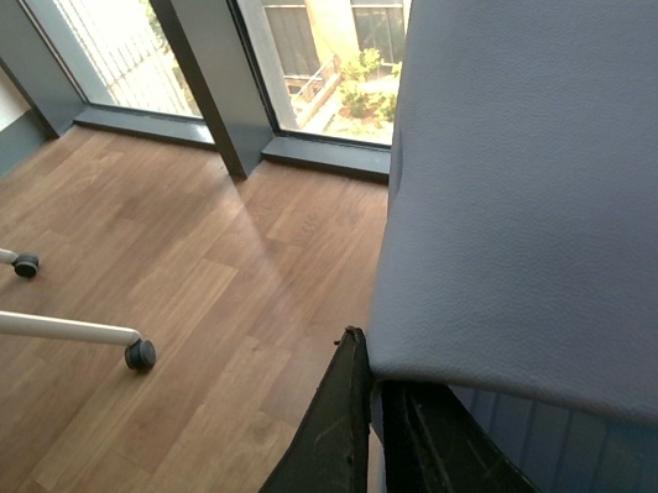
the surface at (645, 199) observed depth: 7 cm
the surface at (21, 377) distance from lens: 103 cm
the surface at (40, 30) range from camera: 159 cm
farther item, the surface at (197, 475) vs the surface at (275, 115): The surface at (275, 115)
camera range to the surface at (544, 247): 7 cm
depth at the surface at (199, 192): 133 cm
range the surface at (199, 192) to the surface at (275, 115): 29 cm
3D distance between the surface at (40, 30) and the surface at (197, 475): 153 cm
